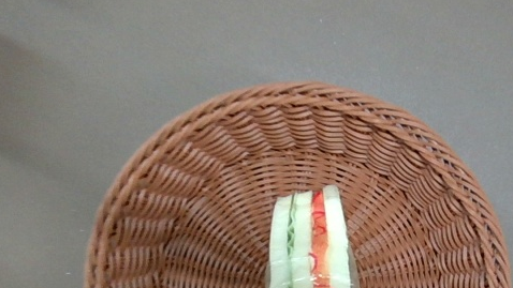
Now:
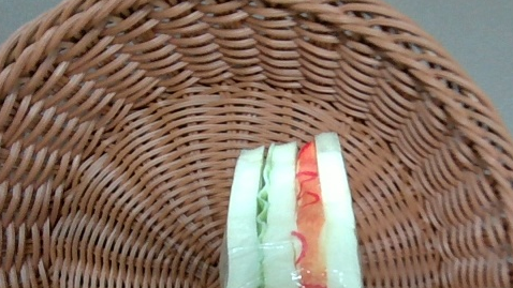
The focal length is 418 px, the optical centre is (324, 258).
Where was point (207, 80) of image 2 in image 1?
[277, 147]
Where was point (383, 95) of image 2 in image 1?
[400, 163]
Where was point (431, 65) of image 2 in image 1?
[434, 150]
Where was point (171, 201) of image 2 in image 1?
[251, 232]
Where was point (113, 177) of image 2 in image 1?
[209, 213]
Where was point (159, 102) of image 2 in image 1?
[243, 161]
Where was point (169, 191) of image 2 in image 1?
[249, 224]
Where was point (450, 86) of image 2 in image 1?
[446, 162]
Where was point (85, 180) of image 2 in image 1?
[189, 215]
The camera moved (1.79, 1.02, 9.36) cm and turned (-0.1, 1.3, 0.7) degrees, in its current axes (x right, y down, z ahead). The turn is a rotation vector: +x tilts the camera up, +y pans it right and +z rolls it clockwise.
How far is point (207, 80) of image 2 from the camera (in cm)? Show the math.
Match in image 1: (277, 147)
Lens distortion: small
With the camera's turn undone = (277, 147) rotated by (0.1, -1.3, -0.7) degrees = (266, 147)
Shift in y = 147 - 80 = 67 px
Pixels from centre = 147 - 258 = -111 px
Depth = (focal length * move down - pixels from centre * move ahead) / shift = (418 * 1.02 - (-111) * 9.36) / 67 = (426.36 - (-1038.96)) / 67 = 1465.32 / 67 = 21.9 cm
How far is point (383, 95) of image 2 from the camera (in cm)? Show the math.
Match in image 1: (400, 163)
Lens distortion: small
With the camera's turn undone = (400, 163) rotated by (0.1, -1.3, -0.7) degrees = (389, 162)
Shift in y = 162 - 95 = 67 px
Pixels from centre = 162 - 258 = -96 px
Depth = (focal length * move down - pixels from centre * move ahead) / shift = (418 * 1.02 - (-96) * 9.36) / 67 = (426.36 - (-898.56)) / 67 = 1324.92 / 67 = 19.8 cm
